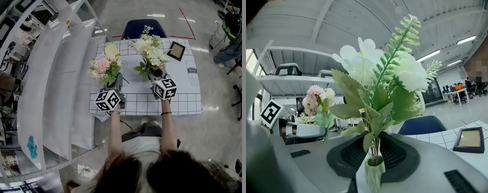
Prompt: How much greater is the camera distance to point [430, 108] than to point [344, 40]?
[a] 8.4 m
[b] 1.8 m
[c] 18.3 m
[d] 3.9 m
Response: [b]

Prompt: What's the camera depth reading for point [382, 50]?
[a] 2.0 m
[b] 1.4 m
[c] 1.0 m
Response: [a]

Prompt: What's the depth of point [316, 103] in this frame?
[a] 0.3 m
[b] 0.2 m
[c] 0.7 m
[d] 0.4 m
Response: [b]

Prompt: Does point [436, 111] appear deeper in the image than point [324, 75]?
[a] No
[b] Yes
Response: [b]

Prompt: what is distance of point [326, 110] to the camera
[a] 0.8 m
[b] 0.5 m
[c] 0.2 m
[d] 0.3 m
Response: [c]

